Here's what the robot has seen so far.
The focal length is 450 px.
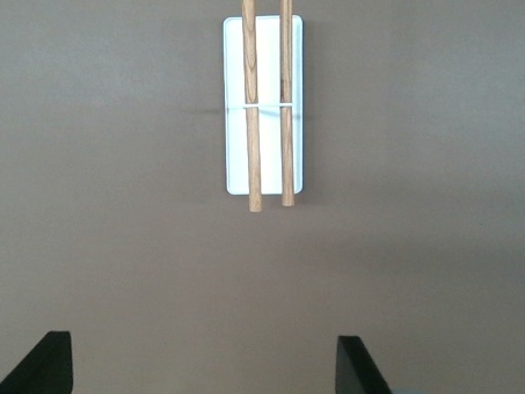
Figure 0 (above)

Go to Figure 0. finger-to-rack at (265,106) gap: 15.8 inches
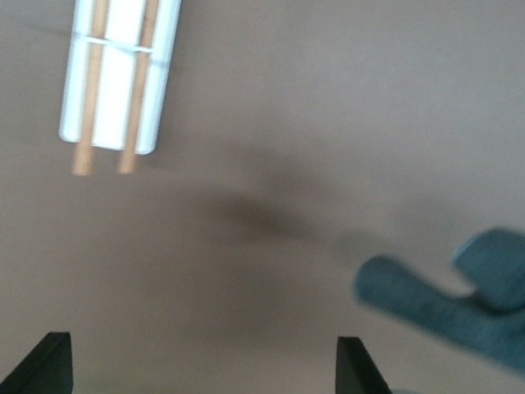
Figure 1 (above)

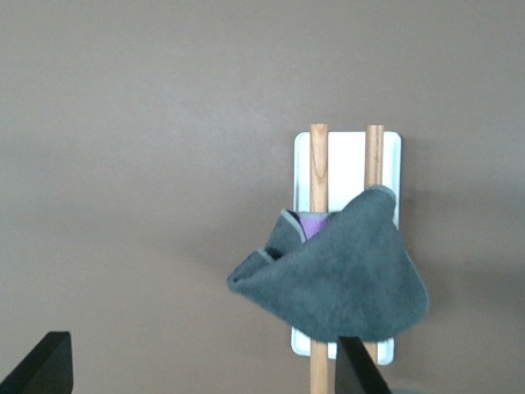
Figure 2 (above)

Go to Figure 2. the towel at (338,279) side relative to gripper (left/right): right
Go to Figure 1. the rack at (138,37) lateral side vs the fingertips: left
